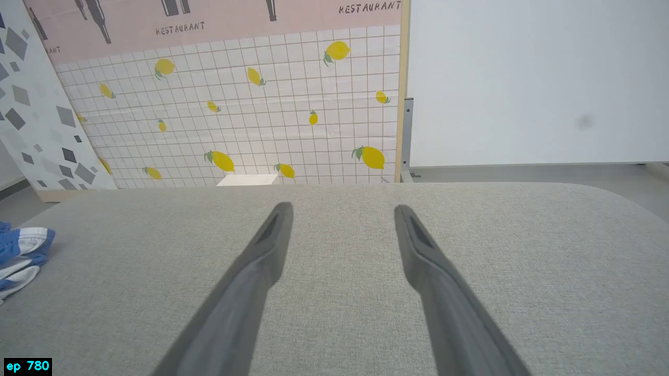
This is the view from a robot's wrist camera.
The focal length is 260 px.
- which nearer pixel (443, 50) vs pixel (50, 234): pixel (50, 234)
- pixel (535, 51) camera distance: 85.6 centimeters
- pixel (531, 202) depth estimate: 36.0 centimeters
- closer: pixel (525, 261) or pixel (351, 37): pixel (525, 261)
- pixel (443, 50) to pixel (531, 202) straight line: 73.1 centimeters
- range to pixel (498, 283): 24.2 centimeters
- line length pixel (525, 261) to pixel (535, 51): 93.7 centimeters
